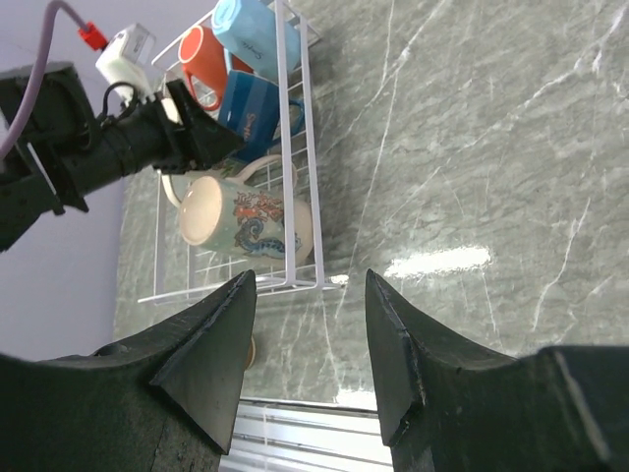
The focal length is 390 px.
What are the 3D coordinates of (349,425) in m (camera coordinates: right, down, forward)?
(0.032, 0.229, 0.458)

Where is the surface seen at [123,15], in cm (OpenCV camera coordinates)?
(-39.5, -43.3, 75.8)

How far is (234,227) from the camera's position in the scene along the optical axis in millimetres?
395

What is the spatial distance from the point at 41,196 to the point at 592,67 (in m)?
0.530

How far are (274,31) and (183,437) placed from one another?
0.533 m

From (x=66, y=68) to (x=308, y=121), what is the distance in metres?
0.277

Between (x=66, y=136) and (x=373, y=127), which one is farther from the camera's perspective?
(x=373, y=127)

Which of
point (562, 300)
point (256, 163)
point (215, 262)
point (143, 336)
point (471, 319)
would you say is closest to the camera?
point (143, 336)

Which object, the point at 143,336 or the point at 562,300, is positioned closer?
the point at 143,336

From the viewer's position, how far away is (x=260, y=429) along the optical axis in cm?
54.0

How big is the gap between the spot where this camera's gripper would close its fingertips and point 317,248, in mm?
318

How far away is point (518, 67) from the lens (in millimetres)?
411

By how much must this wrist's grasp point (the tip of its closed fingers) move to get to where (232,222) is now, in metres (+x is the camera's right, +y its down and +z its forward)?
(-0.086, -0.029, 0.243)

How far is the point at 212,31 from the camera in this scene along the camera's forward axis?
19.80 inches

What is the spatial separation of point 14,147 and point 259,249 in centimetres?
23.7

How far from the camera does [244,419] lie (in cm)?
56.3

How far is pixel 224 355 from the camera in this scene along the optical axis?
105mm

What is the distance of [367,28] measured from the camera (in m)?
0.548

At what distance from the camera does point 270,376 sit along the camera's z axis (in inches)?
21.55

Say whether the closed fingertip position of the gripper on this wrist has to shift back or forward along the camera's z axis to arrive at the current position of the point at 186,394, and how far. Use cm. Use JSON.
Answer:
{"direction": "back", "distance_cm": 7.2}

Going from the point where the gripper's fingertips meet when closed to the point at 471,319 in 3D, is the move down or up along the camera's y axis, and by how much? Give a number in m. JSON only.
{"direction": "down", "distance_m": 0.070}

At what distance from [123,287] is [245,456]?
49.0 centimetres

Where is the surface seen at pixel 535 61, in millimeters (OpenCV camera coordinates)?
(223, -181, 401)

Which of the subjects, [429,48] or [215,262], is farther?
[215,262]

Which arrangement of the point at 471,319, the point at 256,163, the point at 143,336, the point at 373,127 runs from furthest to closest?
the point at 373,127 > the point at 256,163 > the point at 471,319 > the point at 143,336

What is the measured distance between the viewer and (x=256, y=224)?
414mm

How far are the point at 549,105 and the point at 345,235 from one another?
0.883 ft
